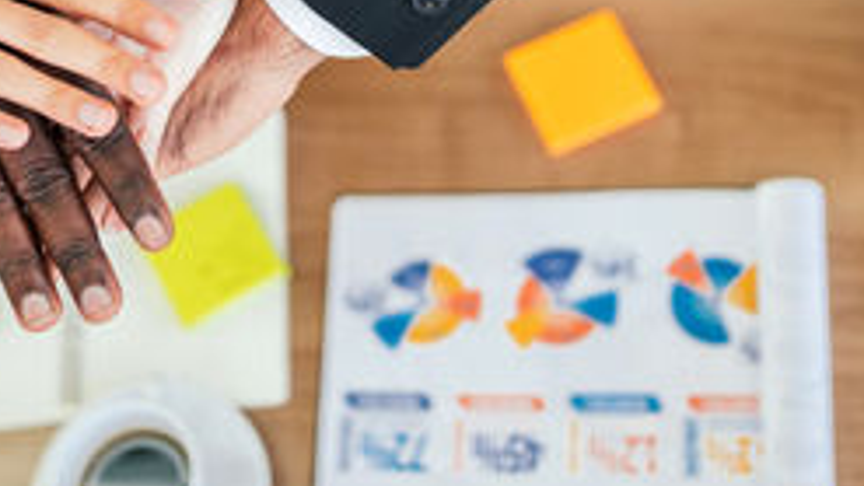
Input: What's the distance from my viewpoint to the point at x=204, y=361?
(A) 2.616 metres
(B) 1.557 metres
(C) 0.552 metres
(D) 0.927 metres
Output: (D) 0.927 metres
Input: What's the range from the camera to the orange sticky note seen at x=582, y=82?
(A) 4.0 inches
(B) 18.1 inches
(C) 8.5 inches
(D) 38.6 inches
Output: (D) 38.6 inches
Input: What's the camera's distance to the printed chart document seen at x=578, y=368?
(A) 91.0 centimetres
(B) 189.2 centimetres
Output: (A) 91.0 centimetres
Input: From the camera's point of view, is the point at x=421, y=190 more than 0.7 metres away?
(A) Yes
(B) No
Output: (A) Yes
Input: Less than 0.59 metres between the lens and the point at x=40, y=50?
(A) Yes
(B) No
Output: (B) No
